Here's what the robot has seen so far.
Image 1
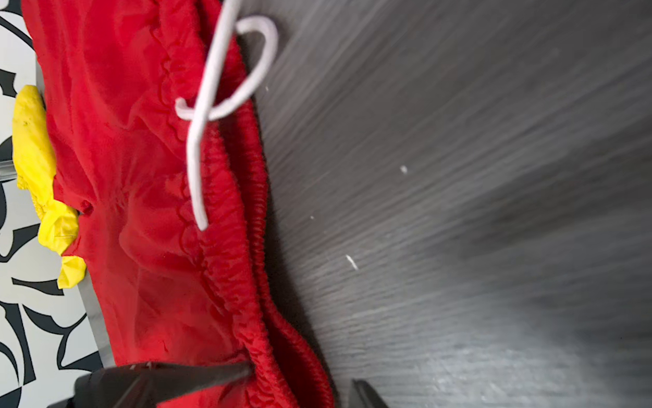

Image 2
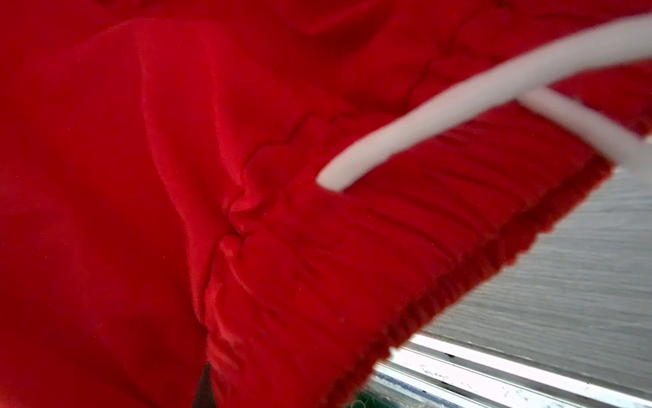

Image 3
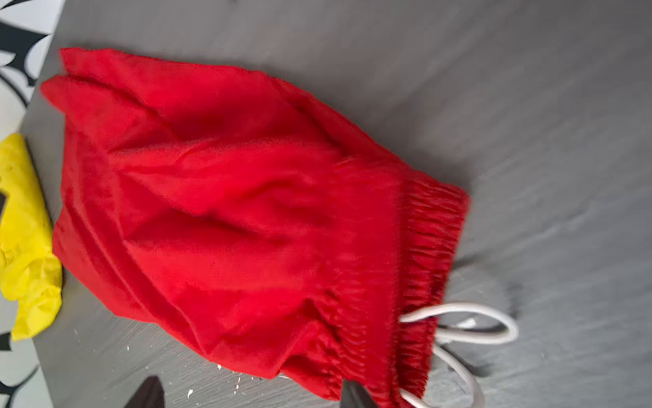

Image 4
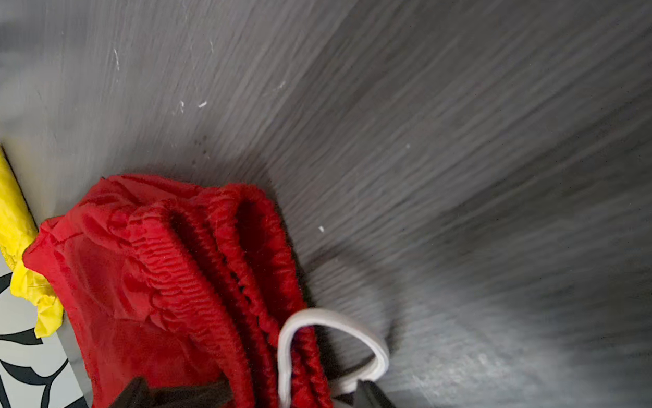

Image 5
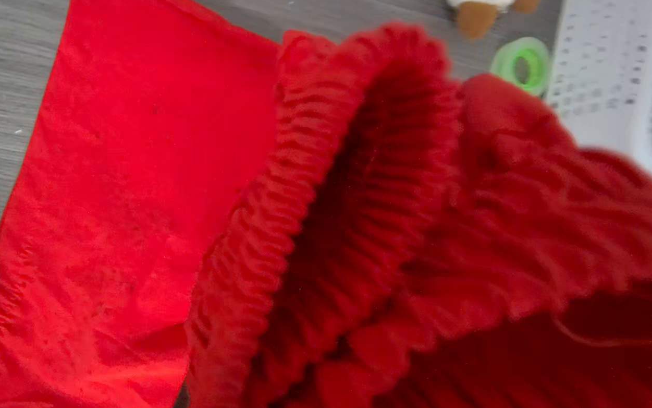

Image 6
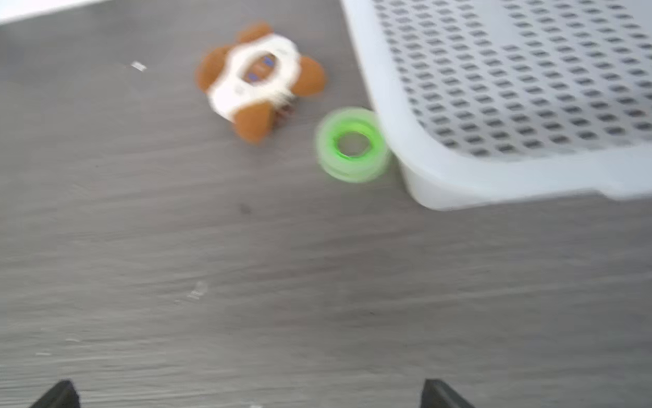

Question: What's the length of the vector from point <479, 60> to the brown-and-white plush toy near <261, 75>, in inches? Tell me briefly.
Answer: My estimate is 6.2 inches.

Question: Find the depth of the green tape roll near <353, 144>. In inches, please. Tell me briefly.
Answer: Looks like 10.2 inches.

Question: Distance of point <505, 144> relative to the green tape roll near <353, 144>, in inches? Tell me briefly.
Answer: Around 3.7 inches.

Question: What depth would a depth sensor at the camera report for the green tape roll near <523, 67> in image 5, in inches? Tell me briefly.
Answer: The camera is 13.7 inches from the green tape roll near <523, 67> in image 5.

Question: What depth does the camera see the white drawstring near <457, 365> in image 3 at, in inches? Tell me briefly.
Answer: Close to 9.6 inches.

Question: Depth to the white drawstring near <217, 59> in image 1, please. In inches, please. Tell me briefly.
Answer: Roughly 5.5 inches from the viewpoint.

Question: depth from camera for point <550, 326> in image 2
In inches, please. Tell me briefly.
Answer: That's 7.6 inches.

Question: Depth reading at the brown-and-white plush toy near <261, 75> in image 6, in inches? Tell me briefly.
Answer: Approximately 9.7 inches.

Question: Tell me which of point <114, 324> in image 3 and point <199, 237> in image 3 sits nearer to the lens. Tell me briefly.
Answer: I'd say point <199, 237> in image 3.

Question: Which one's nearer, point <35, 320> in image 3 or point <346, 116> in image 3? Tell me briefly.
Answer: Closer: point <346, 116> in image 3

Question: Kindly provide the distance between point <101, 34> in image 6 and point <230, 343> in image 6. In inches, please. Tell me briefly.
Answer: The distance is about 13.0 inches.

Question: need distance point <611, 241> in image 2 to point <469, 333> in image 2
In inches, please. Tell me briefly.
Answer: Roughly 3.8 inches.

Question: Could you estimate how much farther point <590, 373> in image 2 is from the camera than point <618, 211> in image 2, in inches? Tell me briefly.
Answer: It's 1.9 inches deeper.

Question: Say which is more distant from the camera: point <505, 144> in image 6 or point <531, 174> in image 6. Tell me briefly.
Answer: Point <505, 144> in image 6 is the more distant one.

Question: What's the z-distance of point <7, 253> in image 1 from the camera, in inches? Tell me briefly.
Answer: Estimated at 27.0 inches.

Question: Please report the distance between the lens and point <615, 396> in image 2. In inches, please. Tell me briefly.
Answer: I'd say 7.6 inches.

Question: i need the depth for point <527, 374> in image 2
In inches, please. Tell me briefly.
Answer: Approximately 8.7 inches.

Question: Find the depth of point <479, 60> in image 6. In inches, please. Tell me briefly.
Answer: Point <479, 60> in image 6 sits about 10.9 inches away.

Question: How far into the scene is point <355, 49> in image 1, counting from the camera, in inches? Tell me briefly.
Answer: Roughly 4.9 inches from the viewpoint.

